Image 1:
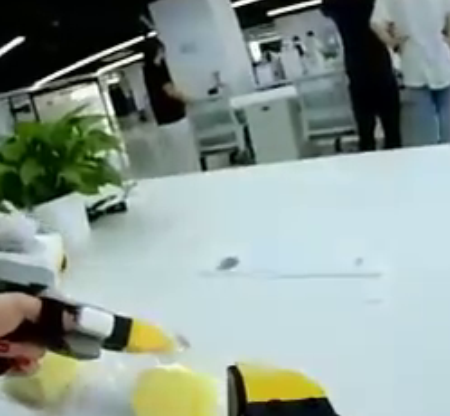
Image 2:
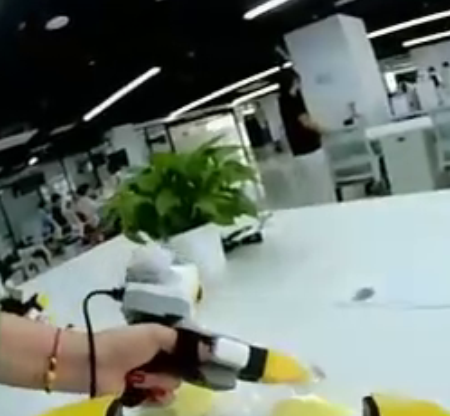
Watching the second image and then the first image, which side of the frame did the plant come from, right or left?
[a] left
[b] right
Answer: b
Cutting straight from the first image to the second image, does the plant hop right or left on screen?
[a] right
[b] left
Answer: a
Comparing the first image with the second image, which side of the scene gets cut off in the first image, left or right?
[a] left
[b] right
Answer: a
